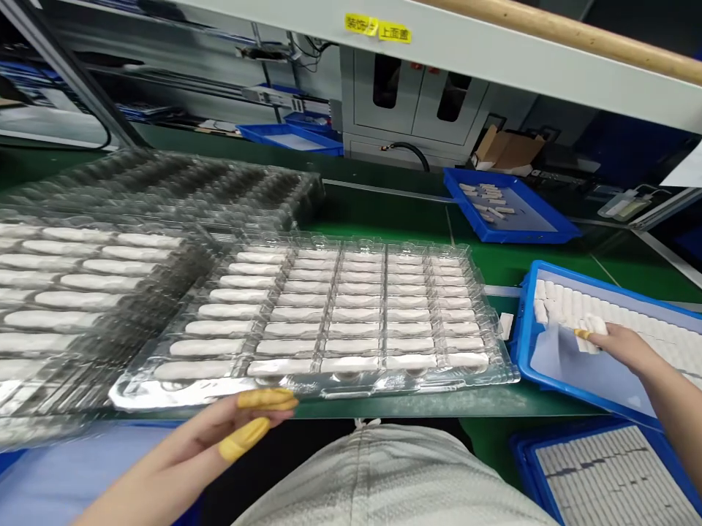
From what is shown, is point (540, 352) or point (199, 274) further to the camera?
point (199, 274)

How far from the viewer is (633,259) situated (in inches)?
30.07

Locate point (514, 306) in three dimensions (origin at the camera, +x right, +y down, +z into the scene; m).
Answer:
(0.383, 0.141, 0.461)

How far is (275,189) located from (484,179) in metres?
0.849

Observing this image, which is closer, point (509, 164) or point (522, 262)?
point (522, 262)

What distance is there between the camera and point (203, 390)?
323 millimetres

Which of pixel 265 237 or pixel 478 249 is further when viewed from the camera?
pixel 478 249

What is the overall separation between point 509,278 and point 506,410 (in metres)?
0.459

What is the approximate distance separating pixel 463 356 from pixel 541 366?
0.164 m

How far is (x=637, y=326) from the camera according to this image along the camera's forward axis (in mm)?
395

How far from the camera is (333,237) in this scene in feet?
1.718

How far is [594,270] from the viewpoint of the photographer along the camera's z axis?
2.183ft

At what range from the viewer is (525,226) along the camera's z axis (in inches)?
27.33

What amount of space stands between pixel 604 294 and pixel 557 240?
10.76 inches

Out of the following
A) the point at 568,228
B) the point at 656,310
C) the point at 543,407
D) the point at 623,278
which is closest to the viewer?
the point at 543,407

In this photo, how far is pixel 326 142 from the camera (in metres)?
1.613

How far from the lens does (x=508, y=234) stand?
1.973ft

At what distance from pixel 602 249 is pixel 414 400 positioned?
141.2cm

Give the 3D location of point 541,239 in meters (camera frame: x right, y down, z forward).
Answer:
(0.615, -0.104, 0.608)

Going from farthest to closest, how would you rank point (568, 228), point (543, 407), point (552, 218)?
point (552, 218)
point (568, 228)
point (543, 407)

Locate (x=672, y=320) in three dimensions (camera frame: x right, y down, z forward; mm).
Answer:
(842, 207, 388)

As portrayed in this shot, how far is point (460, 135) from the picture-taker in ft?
3.708

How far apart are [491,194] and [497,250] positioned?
41.3 centimetres
